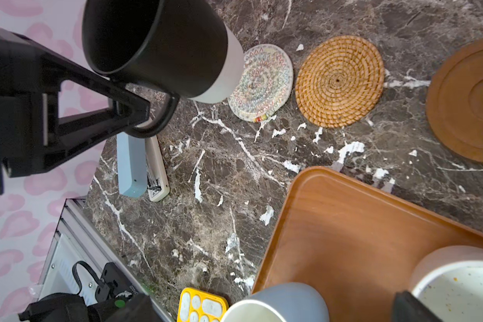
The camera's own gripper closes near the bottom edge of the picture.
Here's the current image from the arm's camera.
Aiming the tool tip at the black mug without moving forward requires 6.7cm left and 8.8cm up.
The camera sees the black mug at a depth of 15.4cm.
